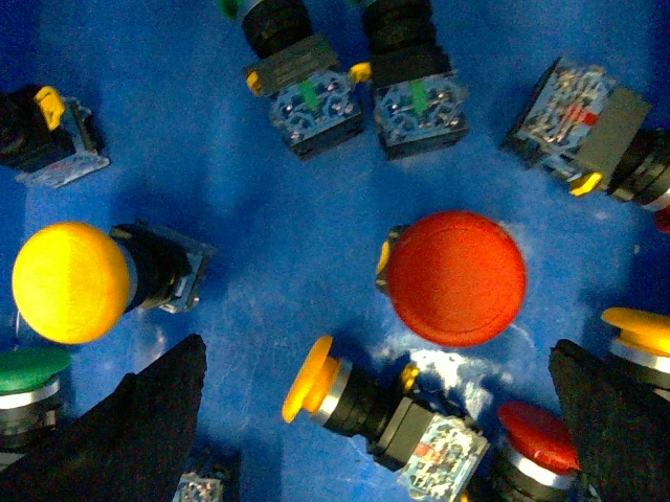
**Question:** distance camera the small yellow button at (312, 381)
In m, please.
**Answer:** 0.162 m

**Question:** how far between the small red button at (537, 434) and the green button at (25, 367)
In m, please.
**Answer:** 0.211 m

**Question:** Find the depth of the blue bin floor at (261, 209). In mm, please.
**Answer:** 195 mm

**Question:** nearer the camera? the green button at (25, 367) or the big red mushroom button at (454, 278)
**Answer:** The big red mushroom button

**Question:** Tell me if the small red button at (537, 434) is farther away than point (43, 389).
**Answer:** No

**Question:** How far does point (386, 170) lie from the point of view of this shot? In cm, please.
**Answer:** 19.1 cm

